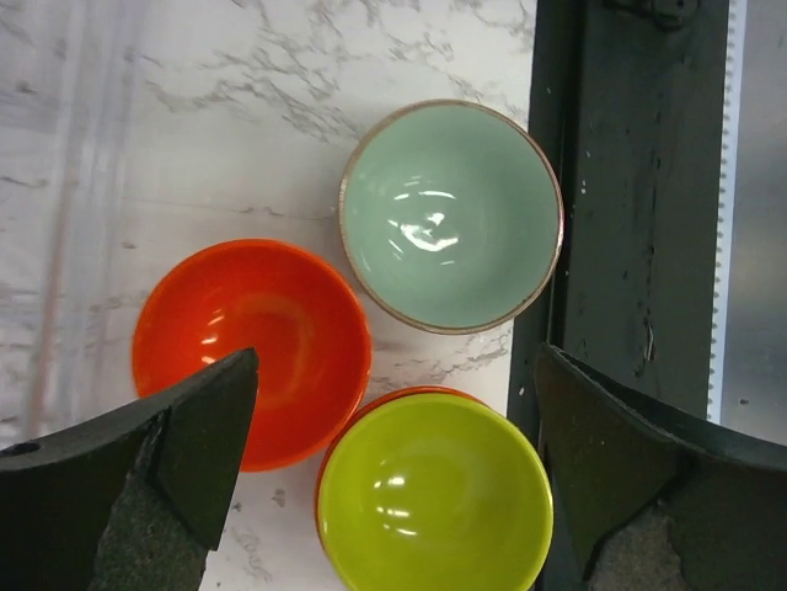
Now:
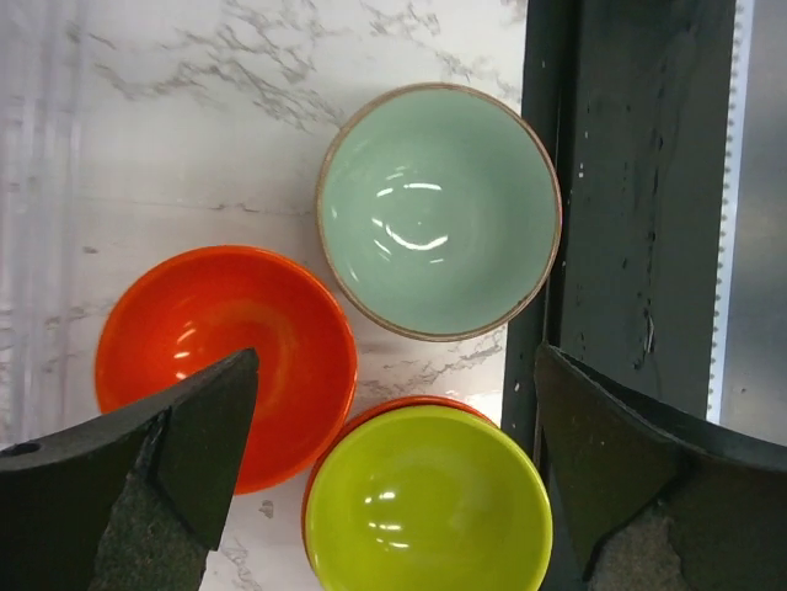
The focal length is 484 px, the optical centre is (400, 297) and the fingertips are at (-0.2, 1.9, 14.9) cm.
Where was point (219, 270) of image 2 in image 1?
[245, 262]
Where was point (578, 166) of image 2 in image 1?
[581, 183]
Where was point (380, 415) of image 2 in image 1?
[391, 401]
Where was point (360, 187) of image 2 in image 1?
[379, 191]
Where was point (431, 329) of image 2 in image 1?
[440, 322]
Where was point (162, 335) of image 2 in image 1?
[191, 323]
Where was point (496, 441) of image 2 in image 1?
[500, 428]
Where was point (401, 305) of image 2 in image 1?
[413, 300]
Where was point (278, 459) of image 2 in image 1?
[295, 440]
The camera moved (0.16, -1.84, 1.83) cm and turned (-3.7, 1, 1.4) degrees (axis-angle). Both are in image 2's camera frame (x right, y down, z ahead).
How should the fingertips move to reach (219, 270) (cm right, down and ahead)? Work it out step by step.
Same point in image 1: (245, 262)
Lens distortion: small
With the camera's turn undone = (245, 262) rotated by (3.7, -1, -1.4) degrees = (233, 234)
Disparity in y = 234 - 270 = -36 px
Pixels from centre = 234 - 297 = -63 px
Depth = (focal length * move down - pixels from centre * move ahead) / disparity = (484 * (-1.84) - (-63) * 1.83) / (-36) = (-890.56 - (-115.29)) / (-36) = -775.27 / (-36) = 21.5 cm
Right of the camera = (x - centre x) * depth / focal length = (219 - 400) * 21.5 / 484 = -8.0 cm
Down from the camera = (y - centre y) * depth / focal length = (270 - 297) * 21.5 / 484 = -1.2 cm
From the fingertips = (right, down, depth) - fingertips = (-8.0, -1.2, 21.5) - (-0.2, 1.9, 14.9) = (-7.8, -3.1, 6.6) cm
Between the fingers? no
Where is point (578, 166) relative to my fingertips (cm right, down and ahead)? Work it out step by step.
Same point in image 1: (581, 183)
Lens distortion: small
With the camera's turn undone = (581, 183) rotated by (3.7, -1, -1.4) degrees = (571, 146)
Disparity in y = 146 - 166 = -20 px
Pixels from centre = 146 - 297 = -151 px
Depth = (focal length * move down - pixels from centre * move ahead) / disparity = (484 * (-1.84) - (-151) * 1.83) / (-20) = (-890.56 - (-276.33)) / (-20) = -614.23 / (-20) = 30.7 cm
Right of the camera = (x - centre x) * depth / focal length = (578 - 400) * 30.7 / 484 = 11.3 cm
Down from the camera = (y - centre y) * depth / focal length = (166 - 297) * 30.7 / 484 = -8.3 cm
From the fingertips = (right, down, depth) - fingertips = (11.3, -8.3, 30.7) - (-0.2, 1.9, 14.9) = (11.5, -10.2, 15.8) cm
Between the fingers? no
